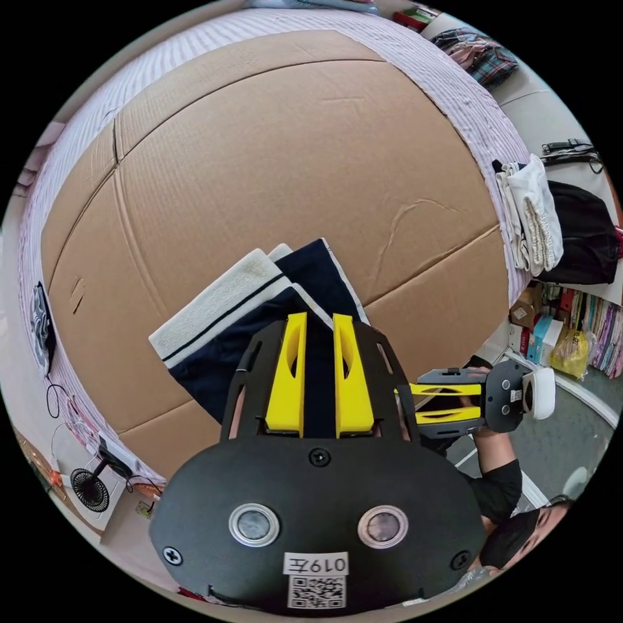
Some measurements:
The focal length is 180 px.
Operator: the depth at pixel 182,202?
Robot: 26.4 centimetres.
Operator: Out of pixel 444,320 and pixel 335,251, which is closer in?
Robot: Pixel 335,251.
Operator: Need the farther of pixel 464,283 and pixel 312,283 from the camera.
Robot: Pixel 464,283.
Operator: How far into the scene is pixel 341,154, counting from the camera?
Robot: 28.0 centimetres.
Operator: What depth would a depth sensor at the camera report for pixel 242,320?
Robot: 29.1 centimetres.
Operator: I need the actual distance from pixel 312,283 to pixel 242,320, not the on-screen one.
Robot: 13.2 centimetres.
